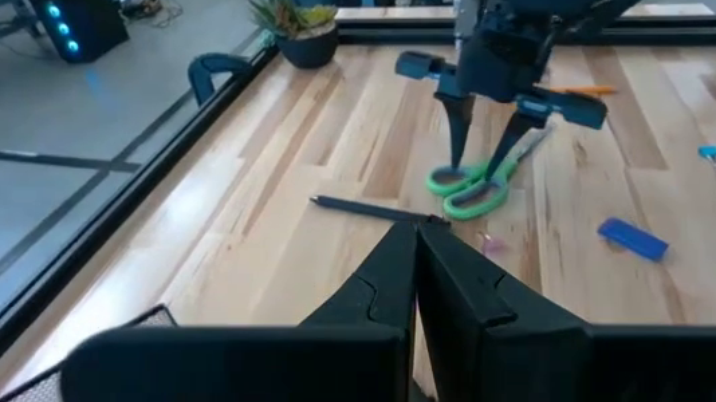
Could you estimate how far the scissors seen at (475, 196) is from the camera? Close to 17.0 inches.
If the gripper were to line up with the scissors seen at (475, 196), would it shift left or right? Pretty sure it's right.
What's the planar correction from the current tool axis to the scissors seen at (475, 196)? You'd move 3.2 inches to the right and 4.7 inches down.
